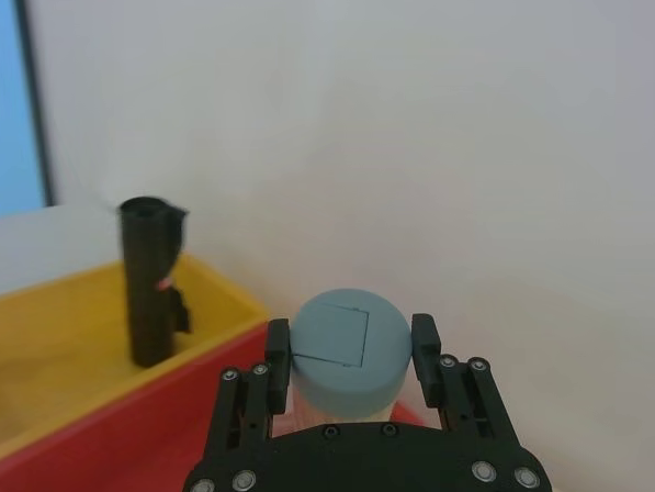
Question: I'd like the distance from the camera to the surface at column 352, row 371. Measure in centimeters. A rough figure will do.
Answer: 16

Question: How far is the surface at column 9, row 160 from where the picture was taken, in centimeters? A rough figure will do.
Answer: 90

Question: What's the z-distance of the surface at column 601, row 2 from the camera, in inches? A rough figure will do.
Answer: 9

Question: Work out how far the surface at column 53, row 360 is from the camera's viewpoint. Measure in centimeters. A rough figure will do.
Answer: 41

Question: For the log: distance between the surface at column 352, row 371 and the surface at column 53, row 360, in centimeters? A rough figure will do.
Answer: 38

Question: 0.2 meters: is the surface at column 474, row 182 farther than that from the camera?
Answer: Yes.

